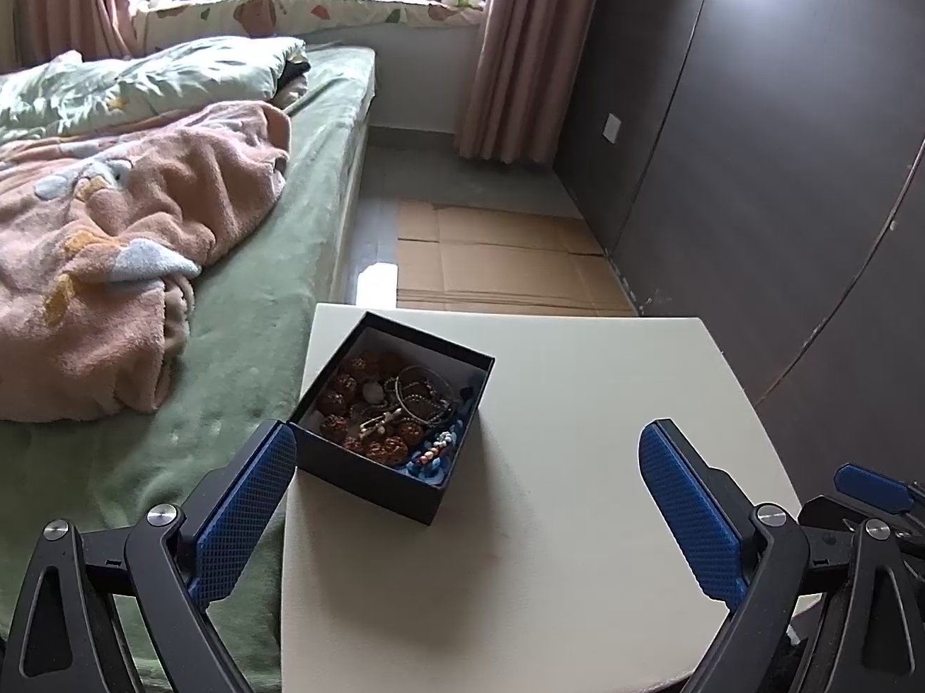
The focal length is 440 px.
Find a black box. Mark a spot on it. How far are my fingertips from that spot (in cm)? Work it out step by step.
Where the fingertips would meet: pixel (464, 412), depth ~ 13.1 cm
Black box: pixel (381, 485), depth ~ 24.4 cm
Forward = object depth - fingertip depth = 24.4 - 13.1 = 11.3 cm
Right of the fingertips ~ -5.1 cm
Down from the fingertips ~ 7.8 cm
Total distance = sqrt(forward**2 + right**2 + down**2) = sqrt(11.3**2 + (-5.1)**2 + 7.8**2) = 14.6 cm
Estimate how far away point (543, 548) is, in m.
0.26
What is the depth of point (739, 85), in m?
0.76
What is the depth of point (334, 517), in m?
0.25
